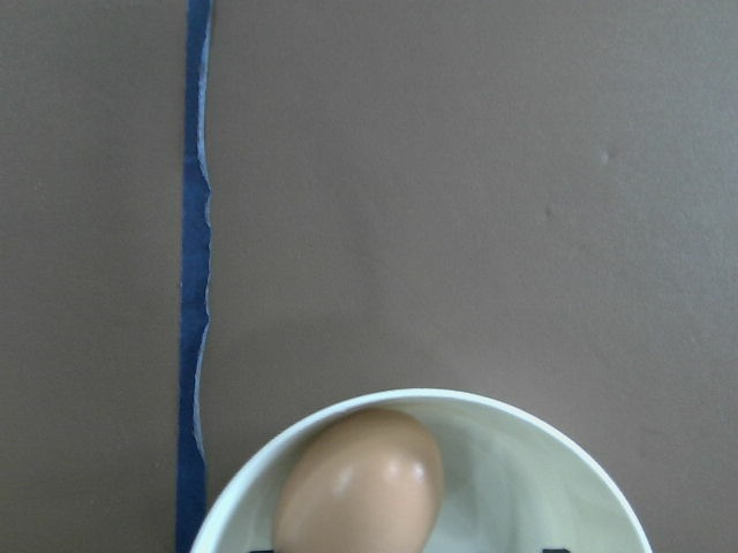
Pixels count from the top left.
So is the surface at (601, 23) further from the camera than 9 cm, would you say?
=> yes
What distance separates the surface at (77, 249) from the camera? Answer in a sentence.
=> It's about 18.6 cm away.
Work out how far the surface at (403, 275) is from the camera's viewpoint. Tell me briefly.
=> 18.6 cm or so.
Depth to the surface at (682, 494), please. Answer in a sentence.
=> It's 18.3 cm away.
Estimate depth: the surface at (412, 340). Answer in a sentence.
=> It's 18.5 cm away.
what depth is the surface at (128, 451) at
Answer in a sentence.
=> It's 18.2 cm away.
Estimate depth: the surface at (63, 316). Answer in a sentence.
=> I'd say 18.5 cm.
